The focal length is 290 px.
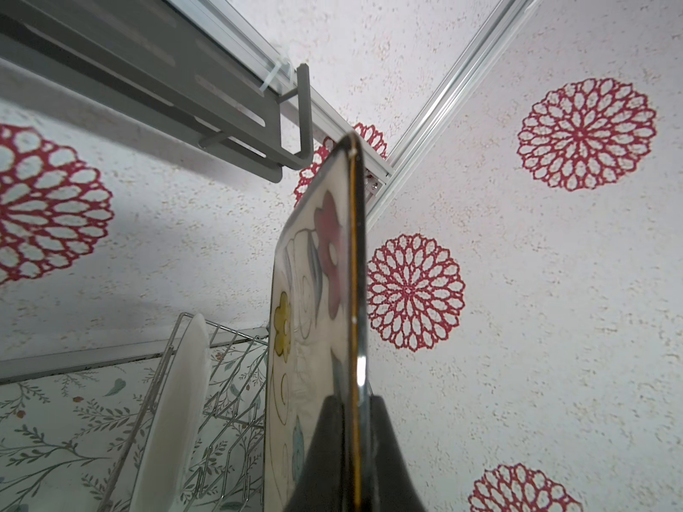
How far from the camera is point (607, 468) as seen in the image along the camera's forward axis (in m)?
0.375

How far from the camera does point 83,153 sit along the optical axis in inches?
11.11

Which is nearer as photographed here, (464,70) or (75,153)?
(75,153)

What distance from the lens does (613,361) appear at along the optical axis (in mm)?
380

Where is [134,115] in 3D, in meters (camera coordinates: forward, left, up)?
(0.194, 0.135, 0.087)

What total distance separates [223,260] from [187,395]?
0.817 feet

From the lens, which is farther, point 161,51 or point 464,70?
point 464,70

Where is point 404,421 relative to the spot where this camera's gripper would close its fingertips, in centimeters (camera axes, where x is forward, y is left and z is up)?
(43.7, -11.4, -23.9)

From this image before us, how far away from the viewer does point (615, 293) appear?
0.386m

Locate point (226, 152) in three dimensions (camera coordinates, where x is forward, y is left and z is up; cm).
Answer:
(24.5, 9.6, 8.2)

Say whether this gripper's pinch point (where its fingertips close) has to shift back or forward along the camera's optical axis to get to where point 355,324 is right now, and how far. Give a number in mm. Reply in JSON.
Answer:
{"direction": "back", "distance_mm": 19}

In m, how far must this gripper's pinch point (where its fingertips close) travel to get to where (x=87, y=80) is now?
0.223

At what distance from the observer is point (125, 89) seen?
0.614ft

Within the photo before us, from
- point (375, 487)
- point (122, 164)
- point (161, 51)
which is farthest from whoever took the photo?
point (122, 164)

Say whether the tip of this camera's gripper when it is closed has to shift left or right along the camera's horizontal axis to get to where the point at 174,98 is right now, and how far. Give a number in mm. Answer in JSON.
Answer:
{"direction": "left", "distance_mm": 104}

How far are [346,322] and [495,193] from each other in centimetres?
49.9

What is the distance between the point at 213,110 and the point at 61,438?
0.362 meters

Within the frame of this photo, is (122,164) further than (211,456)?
No

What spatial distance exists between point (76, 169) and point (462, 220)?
0.523 metres

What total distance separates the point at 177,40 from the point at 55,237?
23.9 centimetres

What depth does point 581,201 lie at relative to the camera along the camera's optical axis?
0.415 m

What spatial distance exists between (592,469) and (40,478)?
0.642 m

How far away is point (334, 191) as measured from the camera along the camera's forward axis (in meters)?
0.090

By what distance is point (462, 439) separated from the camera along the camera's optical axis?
0.476 meters

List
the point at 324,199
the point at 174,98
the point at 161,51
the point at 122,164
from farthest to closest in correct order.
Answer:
the point at 122,164, the point at 161,51, the point at 174,98, the point at 324,199

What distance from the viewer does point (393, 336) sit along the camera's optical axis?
1.838ft

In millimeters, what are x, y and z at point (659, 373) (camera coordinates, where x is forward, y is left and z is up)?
(355, -416, -144)
